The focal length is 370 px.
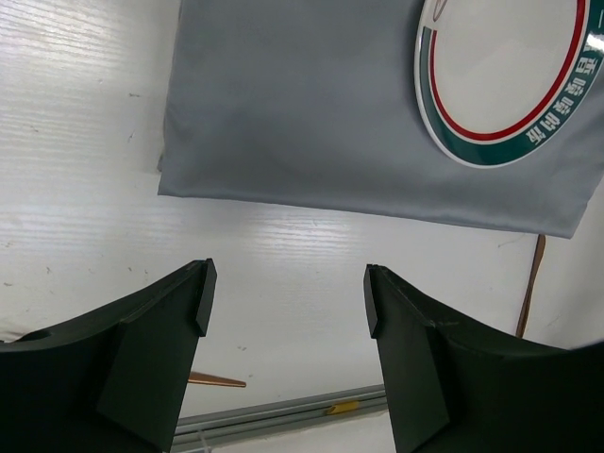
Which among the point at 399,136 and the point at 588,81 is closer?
the point at 399,136

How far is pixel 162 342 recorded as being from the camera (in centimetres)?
10.5

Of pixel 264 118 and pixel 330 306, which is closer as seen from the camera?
pixel 264 118

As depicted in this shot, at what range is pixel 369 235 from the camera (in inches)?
13.60

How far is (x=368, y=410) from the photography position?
47.3cm

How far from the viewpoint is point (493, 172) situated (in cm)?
35.9

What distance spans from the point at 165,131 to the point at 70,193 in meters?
0.075

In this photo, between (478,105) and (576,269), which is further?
(576,269)

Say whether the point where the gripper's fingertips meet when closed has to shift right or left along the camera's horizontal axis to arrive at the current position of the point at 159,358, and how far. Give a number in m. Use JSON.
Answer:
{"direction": "left", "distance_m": 0.034}

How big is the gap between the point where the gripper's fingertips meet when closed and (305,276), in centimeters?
19.2

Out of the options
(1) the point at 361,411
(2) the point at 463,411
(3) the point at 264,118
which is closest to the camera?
(2) the point at 463,411

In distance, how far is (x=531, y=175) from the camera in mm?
378

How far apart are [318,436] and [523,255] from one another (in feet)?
1.091

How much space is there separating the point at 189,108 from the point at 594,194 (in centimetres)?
47.7

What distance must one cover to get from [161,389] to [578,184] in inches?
18.90

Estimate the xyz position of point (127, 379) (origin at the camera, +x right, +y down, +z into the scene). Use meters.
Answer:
(-0.040, 0.034, 0.085)

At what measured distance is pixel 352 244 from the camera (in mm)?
343

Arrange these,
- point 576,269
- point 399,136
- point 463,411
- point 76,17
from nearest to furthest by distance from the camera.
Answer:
point 463,411 < point 76,17 < point 399,136 < point 576,269

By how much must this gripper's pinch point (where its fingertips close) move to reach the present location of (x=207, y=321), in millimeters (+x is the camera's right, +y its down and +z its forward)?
(-32, 20, 0)

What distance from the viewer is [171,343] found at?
11.1cm

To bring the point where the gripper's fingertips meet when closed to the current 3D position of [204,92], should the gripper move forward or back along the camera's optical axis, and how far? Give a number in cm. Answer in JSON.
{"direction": "forward", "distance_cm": 8.4}

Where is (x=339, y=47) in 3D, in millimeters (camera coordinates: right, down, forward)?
(26, -126, 254)

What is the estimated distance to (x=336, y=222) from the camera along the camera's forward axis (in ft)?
1.066

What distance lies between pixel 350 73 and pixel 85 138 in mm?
182

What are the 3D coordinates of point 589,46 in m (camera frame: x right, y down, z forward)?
(0.251, -0.160, 0.321)

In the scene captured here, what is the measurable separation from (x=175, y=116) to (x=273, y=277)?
158 mm

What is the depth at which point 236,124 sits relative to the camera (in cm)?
24.8
